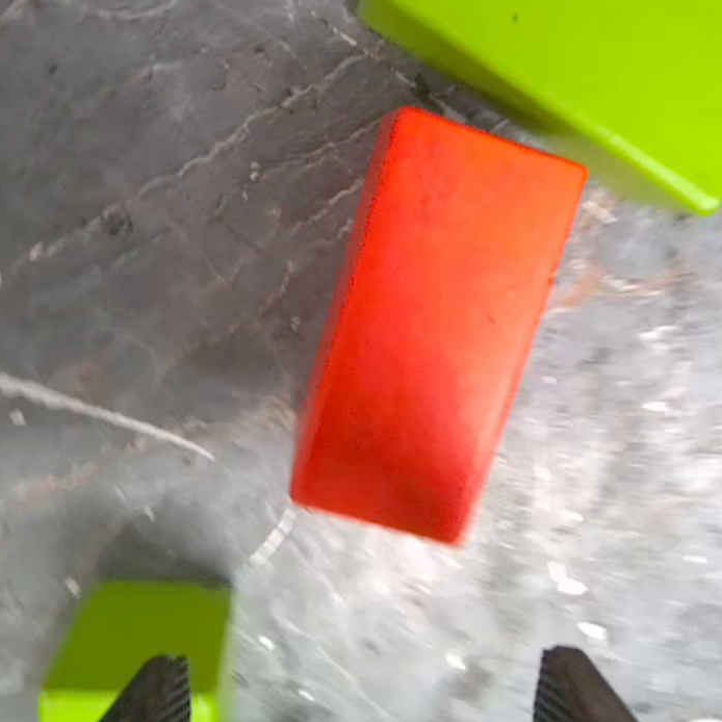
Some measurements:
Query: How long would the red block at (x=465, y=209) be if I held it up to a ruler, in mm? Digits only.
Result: 57
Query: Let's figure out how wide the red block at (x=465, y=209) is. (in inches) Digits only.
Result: 1.2
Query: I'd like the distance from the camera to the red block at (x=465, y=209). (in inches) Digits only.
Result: 3.9
